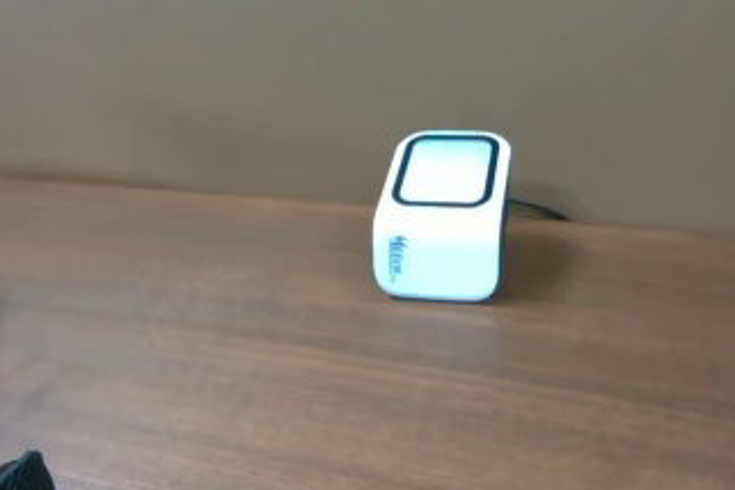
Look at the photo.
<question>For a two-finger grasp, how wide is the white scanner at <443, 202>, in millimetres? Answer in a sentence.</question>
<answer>Edge to edge, the white scanner at <443, 202> spans 90mm.</answer>
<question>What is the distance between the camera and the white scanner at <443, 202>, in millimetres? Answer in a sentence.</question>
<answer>The camera sees the white scanner at <443, 202> at a depth of 525mm.</answer>
